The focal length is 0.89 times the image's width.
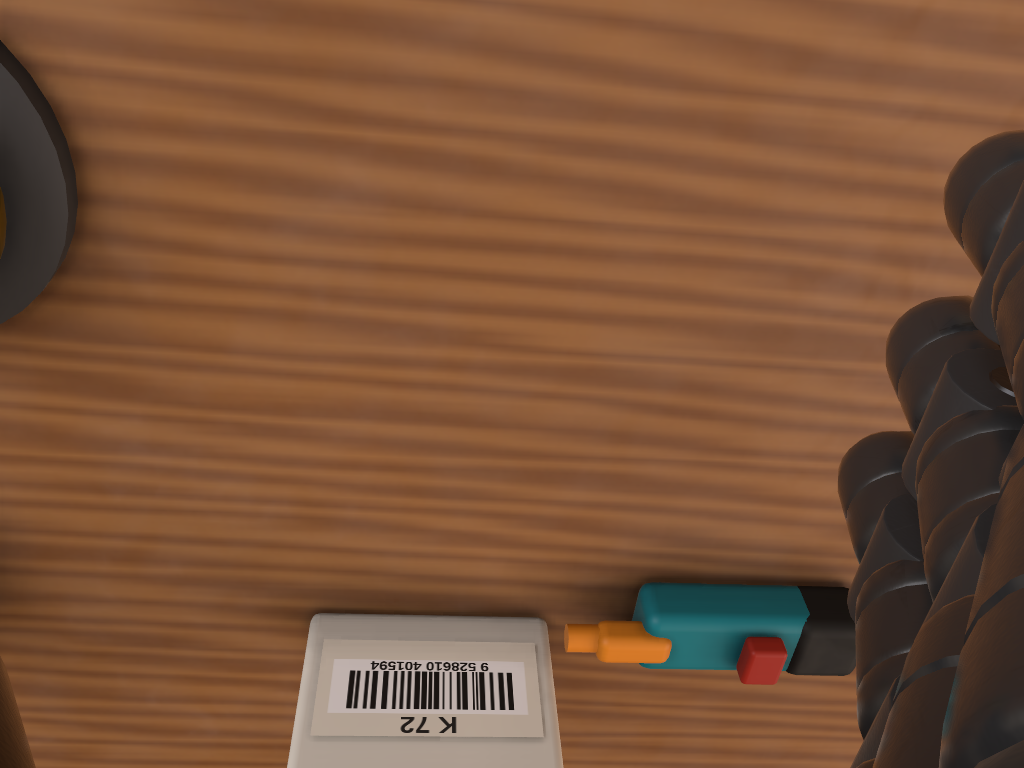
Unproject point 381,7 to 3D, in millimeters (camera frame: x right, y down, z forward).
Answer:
(-50, -145, 353)

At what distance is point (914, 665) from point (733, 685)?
1.759 feet

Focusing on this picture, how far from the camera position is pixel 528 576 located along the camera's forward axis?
20.95 inches

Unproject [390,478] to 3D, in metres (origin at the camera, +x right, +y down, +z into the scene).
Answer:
(-0.064, 0.050, 0.485)

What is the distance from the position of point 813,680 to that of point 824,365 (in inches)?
9.91

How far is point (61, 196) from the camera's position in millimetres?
375

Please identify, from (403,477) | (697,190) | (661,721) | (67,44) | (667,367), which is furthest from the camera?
(661,721)

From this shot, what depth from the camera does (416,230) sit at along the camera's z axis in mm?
406

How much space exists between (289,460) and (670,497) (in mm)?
206

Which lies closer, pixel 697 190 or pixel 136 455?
pixel 697 190

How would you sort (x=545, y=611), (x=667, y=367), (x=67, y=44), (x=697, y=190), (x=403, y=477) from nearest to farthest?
(x=67, y=44)
(x=697, y=190)
(x=667, y=367)
(x=403, y=477)
(x=545, y=611)

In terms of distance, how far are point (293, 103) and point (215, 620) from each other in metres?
0.314

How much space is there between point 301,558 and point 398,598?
0.063m

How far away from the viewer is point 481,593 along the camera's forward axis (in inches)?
21.18

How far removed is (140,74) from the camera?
0.362 metres

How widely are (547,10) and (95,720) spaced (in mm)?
508

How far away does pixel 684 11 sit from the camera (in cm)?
36.1

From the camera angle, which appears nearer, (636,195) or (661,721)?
(636,195)

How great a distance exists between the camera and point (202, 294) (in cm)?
41.8

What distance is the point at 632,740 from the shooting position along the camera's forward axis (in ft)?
2.057

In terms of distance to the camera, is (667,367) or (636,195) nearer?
(636,195)

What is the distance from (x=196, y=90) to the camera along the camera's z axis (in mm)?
367

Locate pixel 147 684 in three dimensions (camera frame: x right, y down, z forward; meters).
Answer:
(-0.225, 0.186, 0.566)
